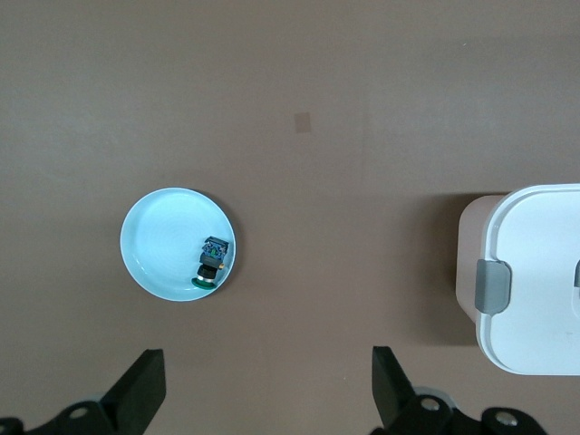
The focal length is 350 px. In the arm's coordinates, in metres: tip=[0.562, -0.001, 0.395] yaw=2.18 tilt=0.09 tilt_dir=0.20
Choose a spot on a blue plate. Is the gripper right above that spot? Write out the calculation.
Blue plate: at (169, 222)
Where the gripper would land: (295, 218)
Gap right in the picture ≈ -0.203 m
Gap up in the picture ≈ -0.002 m
Picture right, in the arm's axes = (cos(yaw), sin(yaw)) = (cos(2.18), sin(2.18)) = (-0.572, 0.820)
Picture up, in the arm's axes = (-sin(yaw), cos(yaw)) = (-0.820, -0.572)
Move = gap right · picture right + gap up · picture up = -0.203 · (-0.572, 0.820) + (-0.002) · (-0.820, -0.572) = (0.118, -0.165) m
New position = tip + move = (0.562, -0.001) + (0.118, -0.165) = (0.680, -0.166) m
Distance to move = √(0.118² + (-0.165)²) = 0.203 m
Lined up (within 0.02 m)? 0.203 ≥ 0.02, so no
